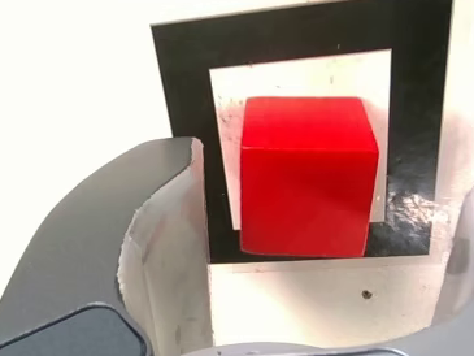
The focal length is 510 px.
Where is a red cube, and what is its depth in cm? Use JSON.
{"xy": [309, 147], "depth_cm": 14.5}
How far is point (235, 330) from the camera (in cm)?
24.7
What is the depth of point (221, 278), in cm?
23.1
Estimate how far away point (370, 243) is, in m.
0.210
